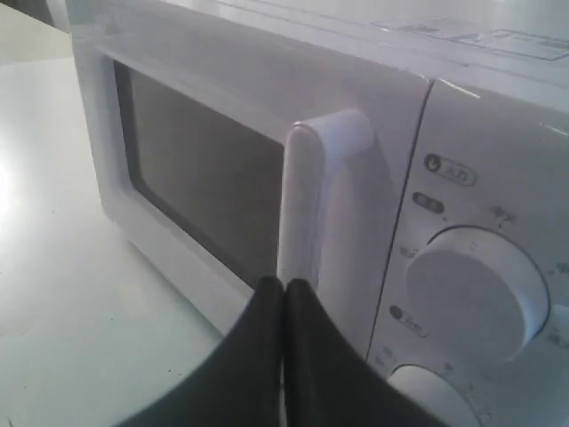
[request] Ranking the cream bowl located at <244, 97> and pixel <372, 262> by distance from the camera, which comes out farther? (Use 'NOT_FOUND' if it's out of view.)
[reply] NOT_FOUND
